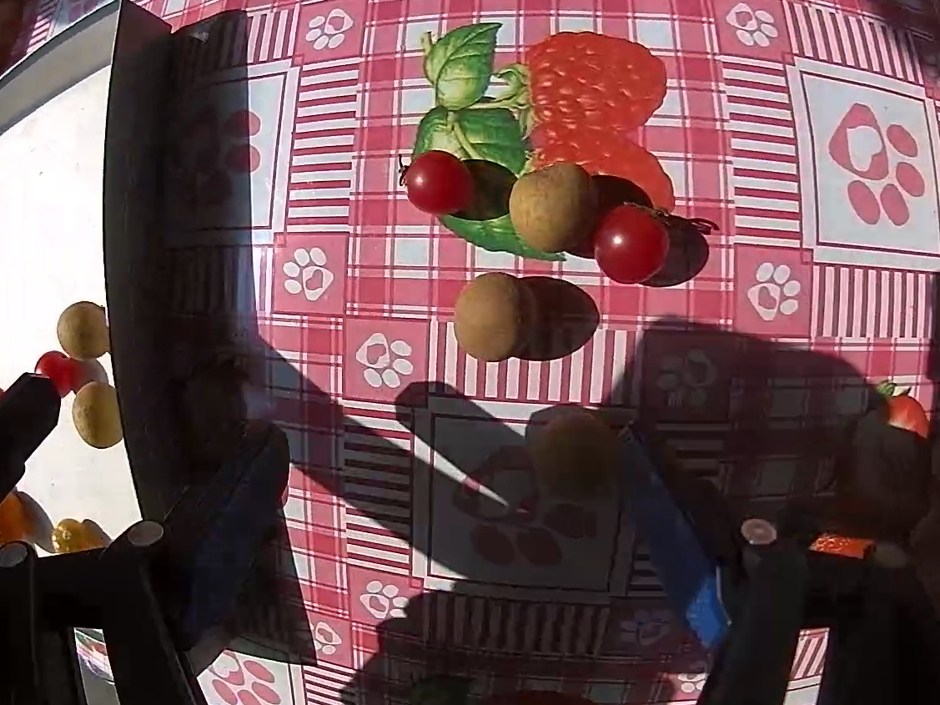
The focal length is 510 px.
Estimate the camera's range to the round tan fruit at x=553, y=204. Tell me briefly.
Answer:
About 13.2 cm.
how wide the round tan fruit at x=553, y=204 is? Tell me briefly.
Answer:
Probably around 2.4 cm.
